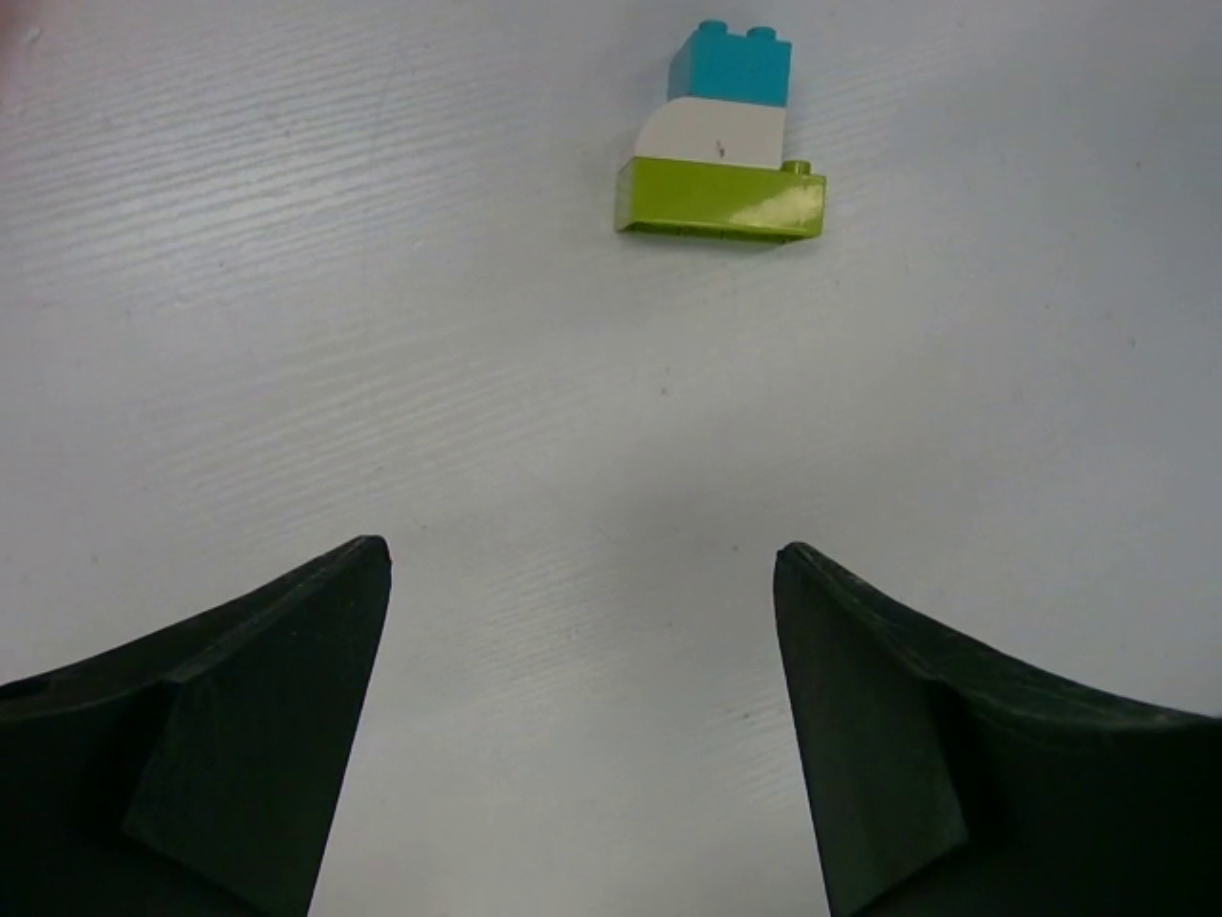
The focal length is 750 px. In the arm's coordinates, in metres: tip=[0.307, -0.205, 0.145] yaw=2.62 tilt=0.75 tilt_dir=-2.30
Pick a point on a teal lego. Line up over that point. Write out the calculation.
Teal lego: at (718, 65)
Where the gripper would land: (524, 465)
Error right in the image ~ 0.058 m
Error up in the image ~ 0.128 m
Image right, in the arm's axes = (cos(yaw), sin(yaw)) = (cos(2.62), sin(2.62)) = (-0.867, 0.498)
Image up, in the arm's axes = (-sin(yaw), cos(yaw)) = (-0.498, -0.867)
Move = error right * image right + error up * image up = 0.058 * (-0.867, 0.498) + 0.128 * (-0.498, -0.867) = (-0.114, -0.082) m
Goal = tip + move = (0.307, -0.205) + (-0.114, -0.082) = (0.193, -0.287) m
Length of the move = sqrt((-0.114)**2 + (-0.082)**2) = 0.140 m
Lined up already (within 0.02 m)? 0.140 >= 0.02, so no
